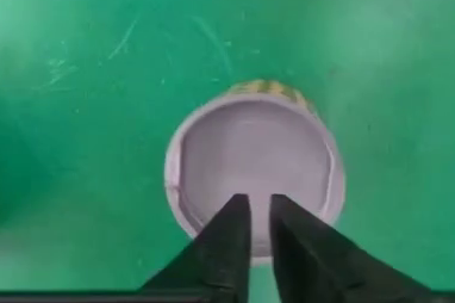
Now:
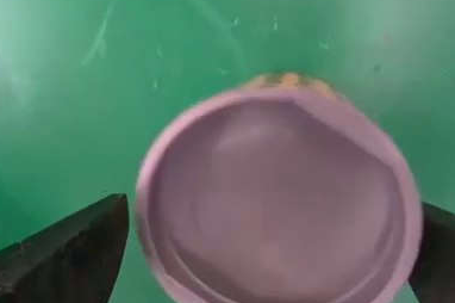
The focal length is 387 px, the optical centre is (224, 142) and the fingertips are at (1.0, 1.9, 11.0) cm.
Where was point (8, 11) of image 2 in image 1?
[53, 8]
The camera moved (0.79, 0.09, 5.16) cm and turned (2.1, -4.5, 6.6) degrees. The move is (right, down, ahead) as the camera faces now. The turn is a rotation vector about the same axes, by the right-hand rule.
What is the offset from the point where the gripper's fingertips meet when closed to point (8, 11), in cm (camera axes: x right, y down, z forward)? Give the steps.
Same point in image 1: (53, 8)
Lens distortion: small
Corrected for the turn = (53, 8) rotated by (-2.1, 4.5, -6.6) degrees = (77, 45)
Parallax in x = 77 − 8 = 69 px
Pixels from centre = 77 − 224 = -147 px
Depth = (focal length × move right − pixels from centre × move ahead) / parallax = (387 × 0.79 − (-147) × 5.16) / 69 = (305.73 − (-758.52)) / 69 = 1064.25 / 69 = 15.4 cm
Right of the camera = (x − centre x) × depth / focal length = (8 − 224) × 15.4 / 387 = -8.6 cm
Down from the camera = (y − centre y) × depth / focal length = (11 − 142) × 15.4 / 387 = -5.2 cm
Offset = (right, down, depth) − fingertips = (-8.6, -5.2, 15.4) − (1.0, 1.9, 11.0) = (-9.6, -7.1, 4.4) cm
Would closing now pinch that exact spot? no
